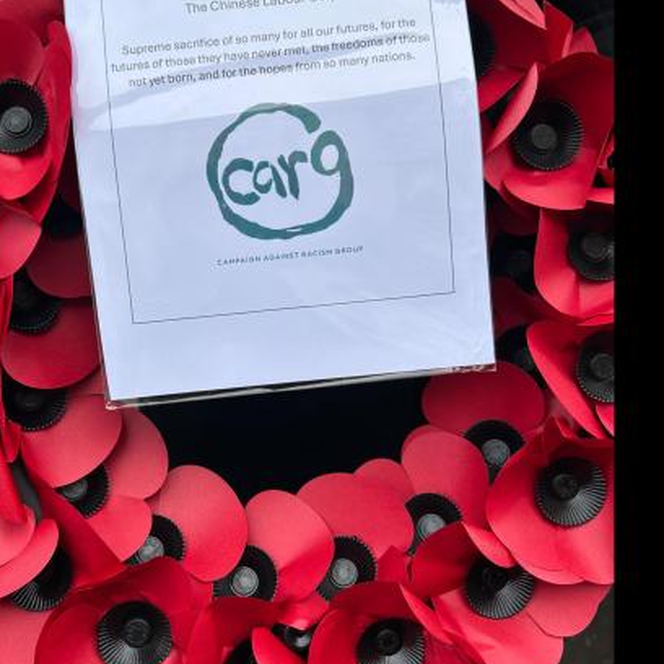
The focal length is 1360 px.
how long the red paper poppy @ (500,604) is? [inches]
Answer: 3.8 inches
